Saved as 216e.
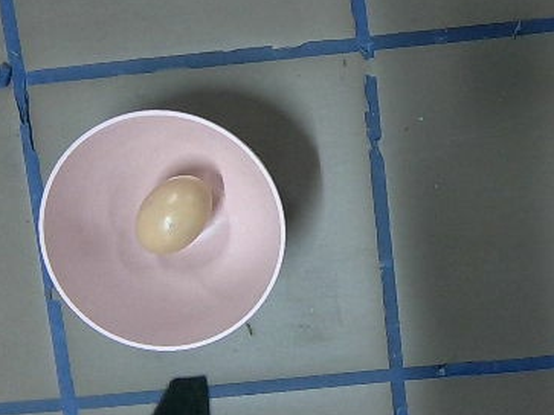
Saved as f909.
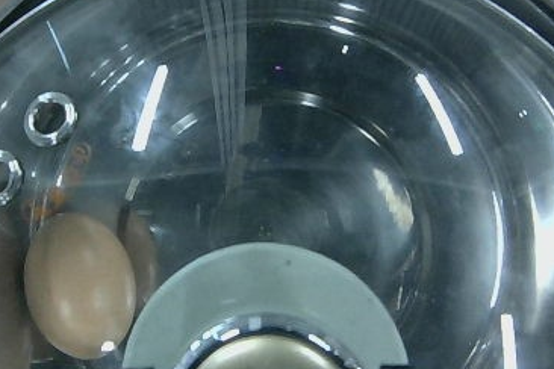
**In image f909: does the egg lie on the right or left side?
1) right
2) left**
2

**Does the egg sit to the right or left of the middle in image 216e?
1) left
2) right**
1

